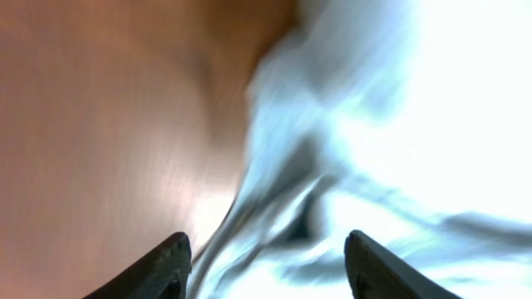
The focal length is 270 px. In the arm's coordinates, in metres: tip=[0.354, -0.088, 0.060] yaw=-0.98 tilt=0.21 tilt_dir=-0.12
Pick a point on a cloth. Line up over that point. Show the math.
Cloth: pixel (391, 144)
Spot straight below the gripper: (250, 171)
Gap right in the picture: about 0.087 m
Gap up in the picture: about 0.015 m
Picture right, in the arm's axes = (cos(yaw), sin(yaw)) = (cos(-0.98), sin(-0.98)) = (0.557, -0.830)
Picture up, in the arm's axes = (-sin(yaw), cos(yaw)) = (0.830, 0.557)
Move = gap right * picture right + gap up * picture up = 0.087 * (0.557, -0.830) + 0.015 * (0.830, 0.557) = (0.061, -0.064) m
Target = tip + move = (0.354, -0.088) + (0.061, -0.064) = (0.415, -0.152) m
Length of the move = sqrt(0.061^2 + (-0.064)^2) = 0.088 m
Lined up already (within 0.02 m)? 0.088 >= 0.02, so no
